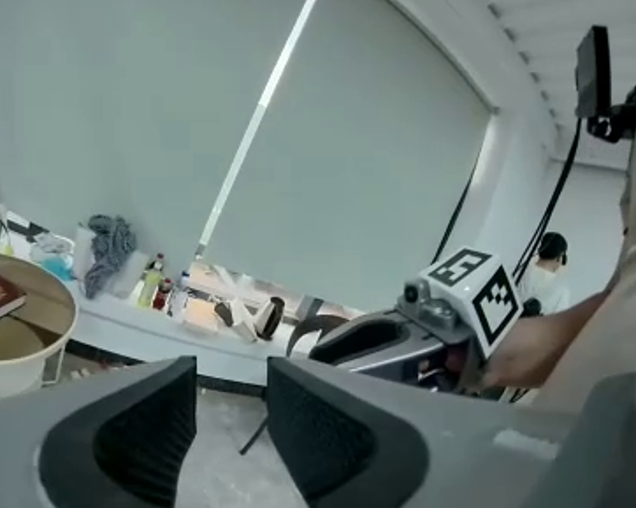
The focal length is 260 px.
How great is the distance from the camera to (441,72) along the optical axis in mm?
1684

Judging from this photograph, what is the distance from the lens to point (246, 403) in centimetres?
139.2

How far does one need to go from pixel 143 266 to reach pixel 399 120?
1.715m

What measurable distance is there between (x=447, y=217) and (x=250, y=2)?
6.474 feet

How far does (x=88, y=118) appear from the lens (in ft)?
2.688

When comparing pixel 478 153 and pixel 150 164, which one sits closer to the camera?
pixel 150 164

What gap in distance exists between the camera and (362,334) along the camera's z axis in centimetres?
28.0

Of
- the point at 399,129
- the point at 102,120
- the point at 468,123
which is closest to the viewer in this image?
the point at 102,120

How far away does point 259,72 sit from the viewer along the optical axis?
3.703 feet

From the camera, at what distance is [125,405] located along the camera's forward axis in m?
0.060

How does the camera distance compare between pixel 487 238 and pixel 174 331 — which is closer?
pixel 174 331

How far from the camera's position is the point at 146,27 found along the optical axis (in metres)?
0.811

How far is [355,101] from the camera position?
1.431 meters

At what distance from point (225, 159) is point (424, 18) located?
1.681m

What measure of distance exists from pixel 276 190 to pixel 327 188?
0.310 meters

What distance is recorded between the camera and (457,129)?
1893mm

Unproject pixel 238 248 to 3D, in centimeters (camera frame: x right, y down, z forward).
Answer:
(-42.1, -2.5, 136.8)

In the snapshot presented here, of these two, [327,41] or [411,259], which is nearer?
[327,41]

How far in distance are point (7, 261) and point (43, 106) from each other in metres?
0.754

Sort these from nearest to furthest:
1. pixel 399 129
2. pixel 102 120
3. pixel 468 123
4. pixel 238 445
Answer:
pixel 102 120 < pixel 238 445 < pixel 399 129 < pixel 468 123

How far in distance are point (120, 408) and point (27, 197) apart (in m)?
1.512

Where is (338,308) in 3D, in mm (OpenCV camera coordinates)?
(147, 383, 1905)

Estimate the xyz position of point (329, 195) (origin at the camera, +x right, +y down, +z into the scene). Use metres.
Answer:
(0.072, -0.332, 1.531)
